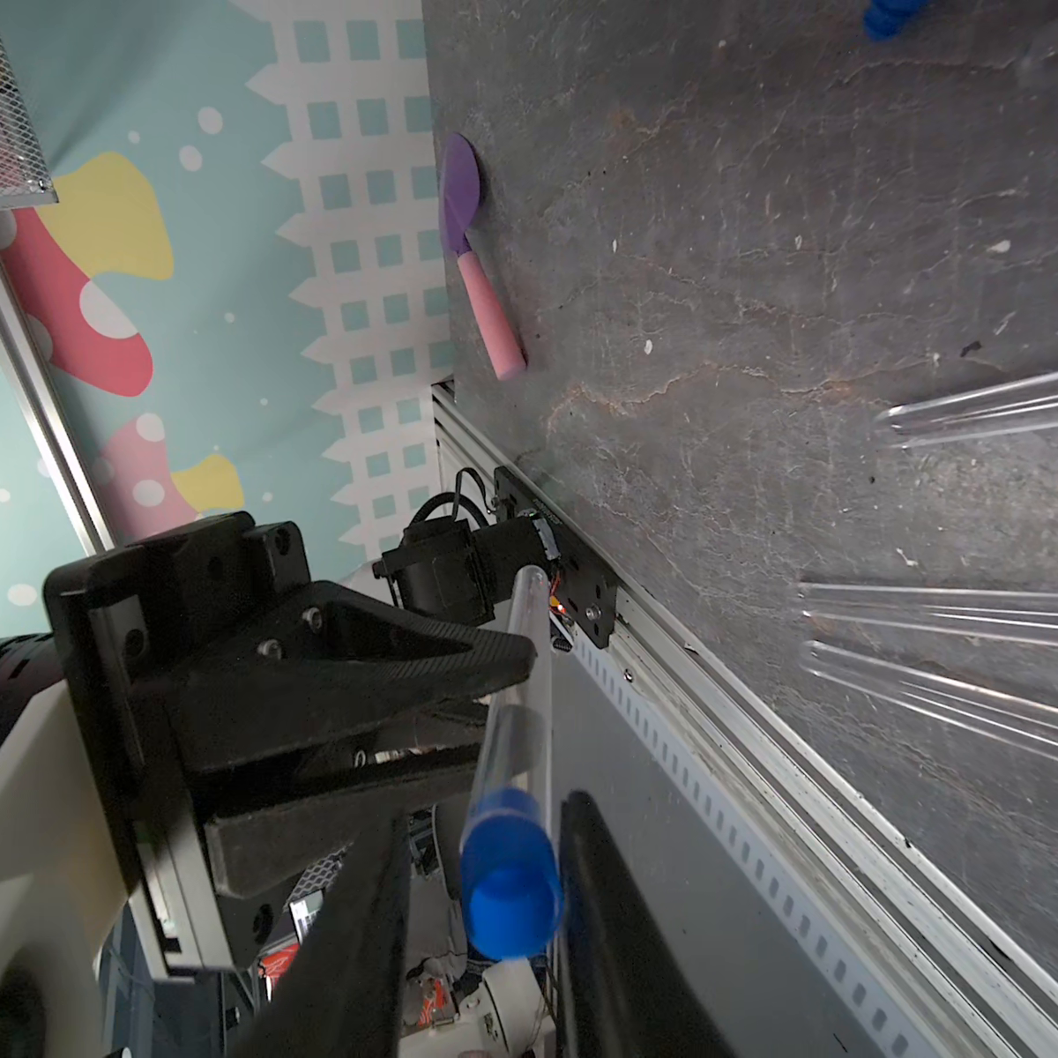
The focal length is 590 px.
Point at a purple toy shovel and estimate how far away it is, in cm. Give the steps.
Position in the image: (458, 204)
Edges: (446, 142), (503, 378)
Apparent size = √((503 - 446)² + (378 - 142)²) = 243 px
Actual size ≈ 20.9 cm
Depth = focal length · actual size / apparent size = 590 · 20.9 / 243 = 50.7 cm
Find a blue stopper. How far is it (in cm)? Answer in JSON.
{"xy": [510, 879], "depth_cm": 8.5}
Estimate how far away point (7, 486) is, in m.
0.622
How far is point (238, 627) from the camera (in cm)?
16.0
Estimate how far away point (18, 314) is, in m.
0.551
